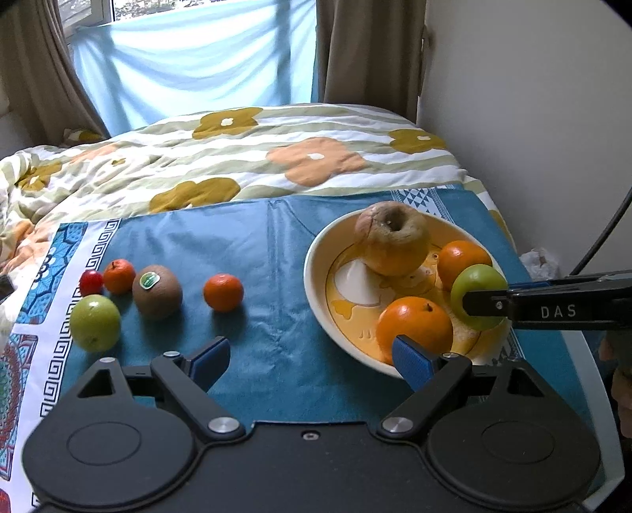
Is the surface at <262, 91> or the surface at <199, 128> the nearer one? Answer: surface at <199, 128>
Is the surface at <249, 418> or the surface at <525, 248> the nearer one? Answer: surface at <249, 418>
Is the surface at <234, 139> or the surface at <396, 403> the nearer one? Answer: surface at <396, 403>
From the camera, how far is the surface at <438, 213> (cm)? Leave out the unit. Answer: 37.0
Calculate the distance from the surface at <199, 128> to the surface at <234, 139>. I need it in cm. Leave out the unit. Answer: 22.8
In the actual world, the surface at <438, 213> is how far from the surface at <249, 418> (cm)? Leave out the unit. Answer: 33.8
